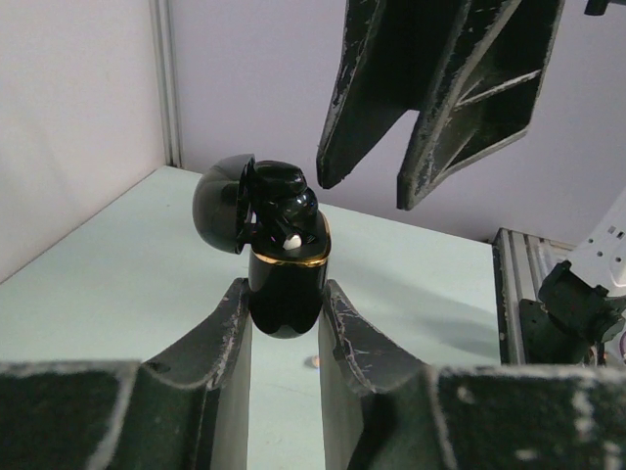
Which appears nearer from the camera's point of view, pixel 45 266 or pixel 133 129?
pixel 45 266

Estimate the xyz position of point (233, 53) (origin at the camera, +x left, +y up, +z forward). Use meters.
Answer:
(0.157, 0.355, 0.814)

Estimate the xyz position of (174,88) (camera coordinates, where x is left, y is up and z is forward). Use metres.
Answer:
(0.295, 0.311, 0.881)

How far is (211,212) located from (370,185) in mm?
783

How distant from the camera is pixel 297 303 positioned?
0.397 ft

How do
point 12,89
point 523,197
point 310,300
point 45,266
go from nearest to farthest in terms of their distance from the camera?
1. point 310,300
2. point 12,89
3. point 45,266
4. point 523,197

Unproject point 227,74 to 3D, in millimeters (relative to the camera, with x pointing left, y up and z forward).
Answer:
(174, 323, 842)

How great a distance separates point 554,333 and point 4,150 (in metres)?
0.781

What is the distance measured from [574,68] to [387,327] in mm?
502

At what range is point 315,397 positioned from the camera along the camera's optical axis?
50.5 centimetres

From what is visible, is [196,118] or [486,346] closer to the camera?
[486,346]

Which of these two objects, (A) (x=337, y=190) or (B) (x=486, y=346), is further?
(A) (x=337, y=190)

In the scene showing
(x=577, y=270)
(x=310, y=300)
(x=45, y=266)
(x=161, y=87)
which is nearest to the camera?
(x=310, y=300)

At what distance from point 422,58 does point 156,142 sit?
824 mm

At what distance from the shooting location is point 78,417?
1.32 inches

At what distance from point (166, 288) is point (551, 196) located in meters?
0.696

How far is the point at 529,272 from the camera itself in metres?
0.750

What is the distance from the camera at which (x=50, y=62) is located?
599 mm

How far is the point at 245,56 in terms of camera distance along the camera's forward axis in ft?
2.659

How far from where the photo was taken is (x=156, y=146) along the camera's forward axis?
90.3 cm

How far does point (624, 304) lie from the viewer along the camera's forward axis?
50.6cm

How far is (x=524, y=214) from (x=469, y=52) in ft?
2.551

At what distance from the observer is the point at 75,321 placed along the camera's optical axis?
0.555 metres
